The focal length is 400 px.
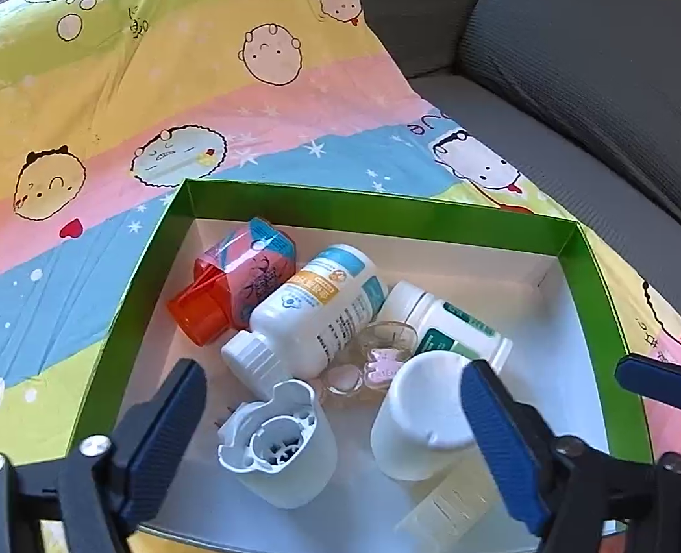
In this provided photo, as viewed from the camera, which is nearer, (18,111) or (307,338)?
(307,338)

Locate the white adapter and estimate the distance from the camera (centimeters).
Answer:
(282, 447), 18.3 centimeters

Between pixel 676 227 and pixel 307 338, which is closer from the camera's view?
pixel 307 338

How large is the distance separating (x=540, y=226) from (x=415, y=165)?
0.589 feet

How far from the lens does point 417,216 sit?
25.0cm

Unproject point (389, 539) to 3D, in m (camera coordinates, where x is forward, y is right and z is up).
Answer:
(0.178, 0.026, -0.141)

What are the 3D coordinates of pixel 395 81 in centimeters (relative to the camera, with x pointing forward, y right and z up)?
(48.3, 7.3, 25.9)

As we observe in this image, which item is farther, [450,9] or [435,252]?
[450,9]

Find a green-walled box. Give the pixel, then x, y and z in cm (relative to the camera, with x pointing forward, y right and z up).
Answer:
(382, 213), at (25.0, 2.7, 4.0)

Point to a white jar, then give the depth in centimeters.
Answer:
[424,424], 14.0 centimeters

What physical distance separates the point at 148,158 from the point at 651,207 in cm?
66.1

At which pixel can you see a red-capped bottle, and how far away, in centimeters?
(233,282), 21.8 centimeters

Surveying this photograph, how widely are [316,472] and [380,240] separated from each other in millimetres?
155

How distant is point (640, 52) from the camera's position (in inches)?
15.67

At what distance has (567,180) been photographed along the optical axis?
1.480 ft

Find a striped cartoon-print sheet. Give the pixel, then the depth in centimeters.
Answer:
(12,142), 30.8 centimeters

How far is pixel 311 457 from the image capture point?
0.550ft

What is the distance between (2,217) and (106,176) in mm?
131

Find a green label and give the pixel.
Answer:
(450,327)

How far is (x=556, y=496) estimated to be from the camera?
6.4 cm

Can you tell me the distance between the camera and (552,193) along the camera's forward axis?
421 millimetres

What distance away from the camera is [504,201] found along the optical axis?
0.382 m

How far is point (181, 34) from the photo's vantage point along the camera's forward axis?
0.370 meters
